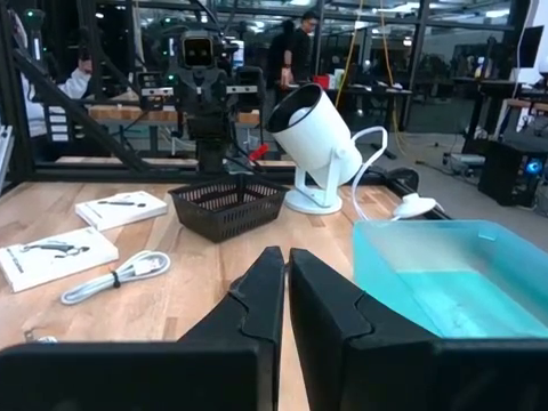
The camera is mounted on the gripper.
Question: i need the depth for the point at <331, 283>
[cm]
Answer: 8.1cm

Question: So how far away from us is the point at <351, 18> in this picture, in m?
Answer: 4.189m

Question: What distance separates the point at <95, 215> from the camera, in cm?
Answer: 52.7cm

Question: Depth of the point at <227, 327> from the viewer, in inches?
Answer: 2.5in

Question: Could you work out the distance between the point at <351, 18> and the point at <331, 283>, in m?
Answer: 4.699m

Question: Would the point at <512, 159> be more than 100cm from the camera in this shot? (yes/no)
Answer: Yes

